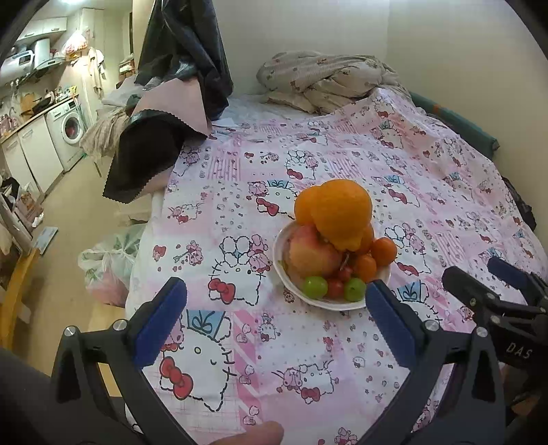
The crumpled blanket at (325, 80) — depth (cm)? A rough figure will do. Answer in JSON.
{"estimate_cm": 87}
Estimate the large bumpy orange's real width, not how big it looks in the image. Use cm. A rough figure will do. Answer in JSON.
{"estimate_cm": 8}
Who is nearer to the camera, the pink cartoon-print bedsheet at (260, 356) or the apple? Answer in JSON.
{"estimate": "pink cartoon-print bedsheet"}
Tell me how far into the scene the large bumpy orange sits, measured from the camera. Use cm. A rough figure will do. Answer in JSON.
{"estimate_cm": 25}
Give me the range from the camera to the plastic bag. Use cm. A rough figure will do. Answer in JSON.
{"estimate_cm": 54}
